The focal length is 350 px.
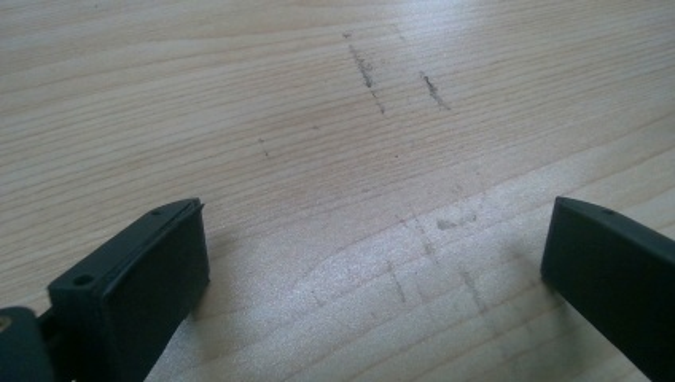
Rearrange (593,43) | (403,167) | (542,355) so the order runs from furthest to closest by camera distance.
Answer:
1. (593,43)
2. (403,167)
3. (542,355)

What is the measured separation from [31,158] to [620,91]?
0.207m

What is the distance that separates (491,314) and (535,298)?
14 mm

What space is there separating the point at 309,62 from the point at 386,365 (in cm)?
10.6

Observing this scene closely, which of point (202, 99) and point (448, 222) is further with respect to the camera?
point (202, 99)

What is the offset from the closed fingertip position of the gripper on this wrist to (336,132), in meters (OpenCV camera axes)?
(-0.011, -0.026, 0.005)

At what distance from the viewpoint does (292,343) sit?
8.9 cm

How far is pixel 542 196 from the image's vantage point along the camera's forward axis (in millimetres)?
106

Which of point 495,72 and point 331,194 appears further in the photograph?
point 495,72

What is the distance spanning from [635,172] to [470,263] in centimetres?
6.5

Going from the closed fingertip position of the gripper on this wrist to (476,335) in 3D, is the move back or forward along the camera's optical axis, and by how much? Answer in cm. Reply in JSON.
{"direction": "back", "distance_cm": 2.3}

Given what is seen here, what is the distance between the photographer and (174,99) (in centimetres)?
12.4

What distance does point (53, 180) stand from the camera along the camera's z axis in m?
0.110

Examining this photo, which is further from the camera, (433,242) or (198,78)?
(198,78)

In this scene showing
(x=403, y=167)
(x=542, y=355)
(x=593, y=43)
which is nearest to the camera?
(x=542, y=355)

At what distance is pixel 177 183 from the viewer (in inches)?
4.31

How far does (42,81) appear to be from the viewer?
0.128m

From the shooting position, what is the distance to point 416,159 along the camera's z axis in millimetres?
112

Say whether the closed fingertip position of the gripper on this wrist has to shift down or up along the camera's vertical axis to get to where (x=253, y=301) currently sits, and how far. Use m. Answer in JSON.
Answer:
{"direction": "down", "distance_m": 0.024}

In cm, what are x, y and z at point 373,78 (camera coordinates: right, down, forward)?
(1.3, -4.1, 12.8)

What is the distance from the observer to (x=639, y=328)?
6.3 centimetres

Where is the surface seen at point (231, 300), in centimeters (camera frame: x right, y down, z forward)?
(-2.9, 3.0, 9.4)

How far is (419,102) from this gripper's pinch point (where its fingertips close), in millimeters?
43

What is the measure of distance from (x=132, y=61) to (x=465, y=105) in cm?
12.7

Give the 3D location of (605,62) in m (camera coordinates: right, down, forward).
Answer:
(0.103, -0.049, 0.131)

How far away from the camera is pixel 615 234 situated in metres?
0.066

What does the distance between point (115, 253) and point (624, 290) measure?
0.309 feet
